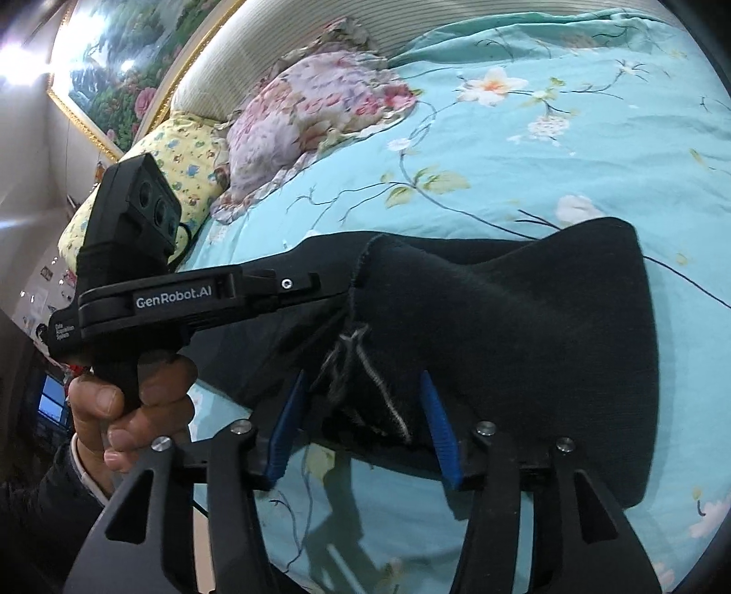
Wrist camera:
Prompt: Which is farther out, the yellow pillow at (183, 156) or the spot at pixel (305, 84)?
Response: The yellow pillow at (183, 156).

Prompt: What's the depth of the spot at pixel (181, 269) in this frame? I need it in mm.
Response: Roughly 537 mm.

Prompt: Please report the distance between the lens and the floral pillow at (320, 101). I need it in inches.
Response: Roughly 15.4 in.

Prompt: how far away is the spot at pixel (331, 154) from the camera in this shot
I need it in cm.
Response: Roughly 40.7 cm.

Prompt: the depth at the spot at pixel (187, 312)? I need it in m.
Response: Roughly 0.090 m.

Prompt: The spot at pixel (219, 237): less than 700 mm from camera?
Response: Yes.

